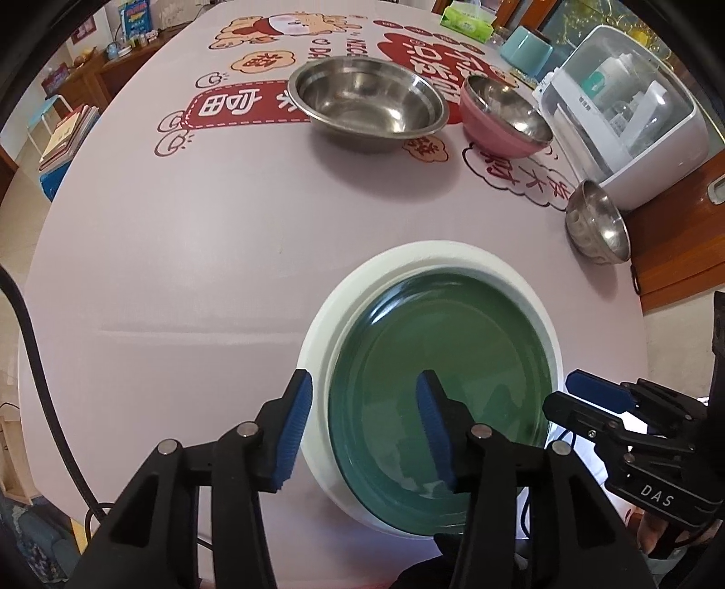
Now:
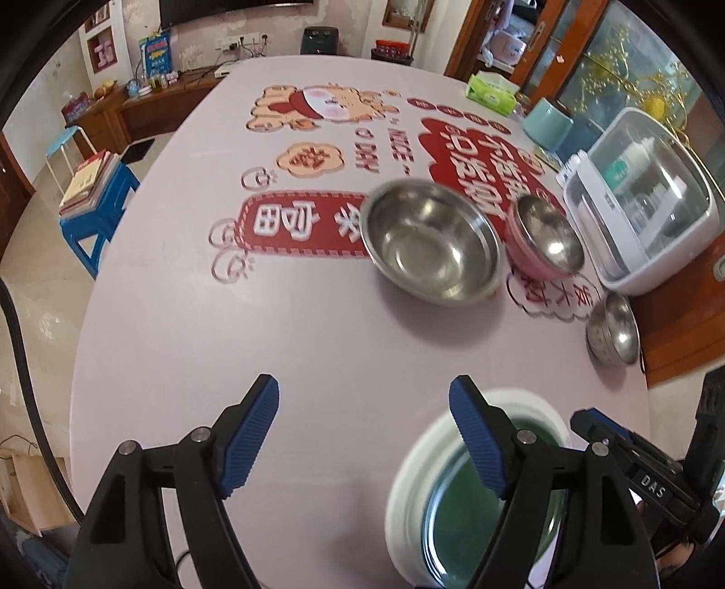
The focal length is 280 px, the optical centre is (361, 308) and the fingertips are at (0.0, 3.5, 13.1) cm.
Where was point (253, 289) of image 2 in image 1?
[189, 157]
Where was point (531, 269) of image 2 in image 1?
[489, 139]
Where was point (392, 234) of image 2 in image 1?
[330, 102]
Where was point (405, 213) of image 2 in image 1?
[343, 86]
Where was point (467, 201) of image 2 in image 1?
[410, 71]
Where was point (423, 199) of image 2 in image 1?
[363, 72]
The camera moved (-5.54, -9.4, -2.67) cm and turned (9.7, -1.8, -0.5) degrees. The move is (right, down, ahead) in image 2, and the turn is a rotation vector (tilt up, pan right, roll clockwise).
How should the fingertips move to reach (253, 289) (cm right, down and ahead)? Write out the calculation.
Same point in image 1: (189, 157)
Lens distortion: too large to triangulate
Estimated depth ≈ 25.7 cm
Right of the camera ≈ -10.5 cm
Down from the camera ≈ -1.8 cm
Offset = (right, down, depth) − fingertips = (-10.5, -1.8, 25.7) − (0.0, 3.5, 13.1) = (-10.5, -5.3, 12.6) cm
Would closing now pinch that exact spot? no
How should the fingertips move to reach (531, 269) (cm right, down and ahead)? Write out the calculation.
Same point in image 1: (489, 139)
Lens distortion: too large to triangulate
Estimated depth ≈ 28.4 cm
Right of the camera ≈ 20.1 cm
Down from the camera ≈ -4.5 cm
Offset = (right, down, depth) − fingertips = (20.1, -4.5, 28.4) − (0.0, 3.5, 13.1) = (20.1, -8.0, 15.3) cm
Would closing now pinch that exact spot? no
